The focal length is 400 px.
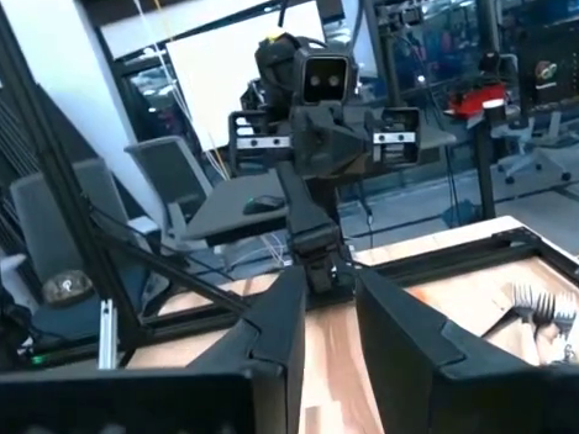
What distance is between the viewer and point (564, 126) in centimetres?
322.3

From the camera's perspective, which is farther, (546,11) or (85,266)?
(546,11)

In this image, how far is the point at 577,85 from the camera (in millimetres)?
1986

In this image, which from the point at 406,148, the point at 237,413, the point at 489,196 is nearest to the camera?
the point at 237,413

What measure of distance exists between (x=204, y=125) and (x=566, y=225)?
2651mm

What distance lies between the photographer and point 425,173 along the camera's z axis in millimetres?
3661

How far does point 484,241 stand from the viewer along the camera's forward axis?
722mm

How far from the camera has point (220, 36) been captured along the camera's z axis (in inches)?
119.33

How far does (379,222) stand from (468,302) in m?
2.629

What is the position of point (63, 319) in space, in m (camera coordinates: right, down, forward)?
(-0.955, 0.436, 1.709)

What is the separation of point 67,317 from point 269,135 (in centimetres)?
171.9

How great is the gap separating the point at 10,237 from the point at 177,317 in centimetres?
244.8

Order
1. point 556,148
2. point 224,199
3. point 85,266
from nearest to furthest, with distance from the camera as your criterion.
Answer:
point 85,266 < point 224,199 < point 556,148

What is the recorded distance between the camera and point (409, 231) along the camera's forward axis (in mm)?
2899

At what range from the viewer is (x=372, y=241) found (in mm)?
2906

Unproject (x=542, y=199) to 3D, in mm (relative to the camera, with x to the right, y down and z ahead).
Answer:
(1863, -132, 2868)

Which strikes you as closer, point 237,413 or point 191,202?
point 237,413

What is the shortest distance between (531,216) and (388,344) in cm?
306.4

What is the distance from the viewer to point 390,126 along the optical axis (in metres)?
0.392

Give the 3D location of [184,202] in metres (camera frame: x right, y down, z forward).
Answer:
(-0.600, -0.082, 2.314)

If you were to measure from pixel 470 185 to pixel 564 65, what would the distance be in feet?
4.742

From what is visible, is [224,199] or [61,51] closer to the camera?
[224,199]

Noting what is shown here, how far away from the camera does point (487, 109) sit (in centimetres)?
213.9
